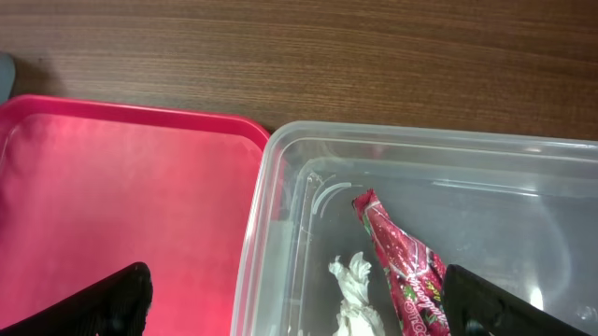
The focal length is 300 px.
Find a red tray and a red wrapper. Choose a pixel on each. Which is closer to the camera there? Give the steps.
Red tray: pixel (127, 177), depth ~ 27.4 cm
Red wrapper: pixel (414, 266), depth ~ 21.3 cm
Comparison: 21.3 < 27.4
Closer: red wrapper
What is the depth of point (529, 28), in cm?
25.0
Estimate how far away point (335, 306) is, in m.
0.232
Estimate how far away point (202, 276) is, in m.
0.251
